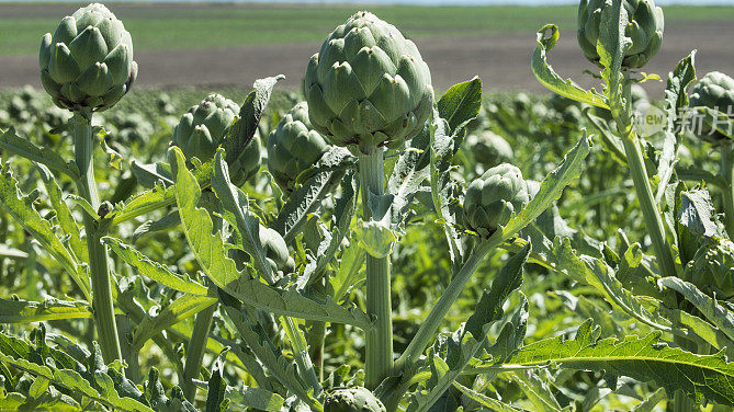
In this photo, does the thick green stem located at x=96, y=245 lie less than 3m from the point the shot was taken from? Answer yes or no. Yes
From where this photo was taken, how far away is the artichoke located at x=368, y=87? Depth: 1.011m.
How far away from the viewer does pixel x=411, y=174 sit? Pixel x=411, y=174 sits about 1.111m away.
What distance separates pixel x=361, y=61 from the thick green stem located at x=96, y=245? Close to 0.377m.
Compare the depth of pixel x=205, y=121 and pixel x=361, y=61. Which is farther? pixel x=205, y=121
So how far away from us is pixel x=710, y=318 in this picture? I'd say 1.081m.
